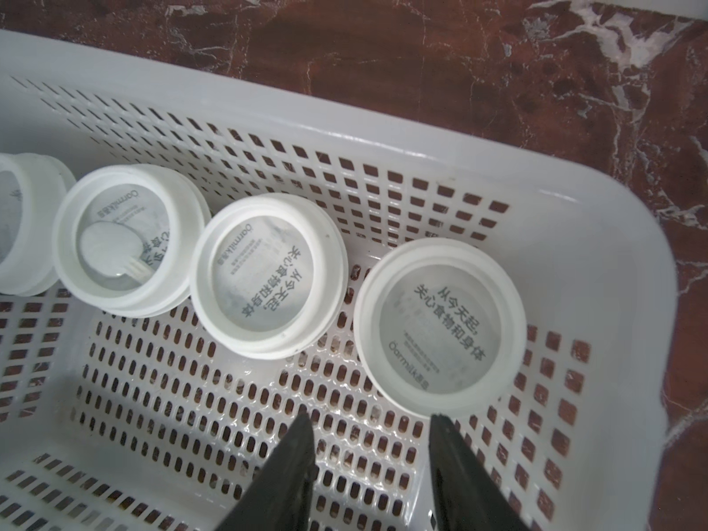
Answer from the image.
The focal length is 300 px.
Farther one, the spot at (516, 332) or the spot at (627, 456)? The spot at (516, 332)
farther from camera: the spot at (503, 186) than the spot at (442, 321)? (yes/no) No
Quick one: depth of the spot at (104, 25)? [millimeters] 269 millimetres
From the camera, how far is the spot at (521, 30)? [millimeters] 201 millimetres
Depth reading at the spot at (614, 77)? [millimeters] 187 millimetres
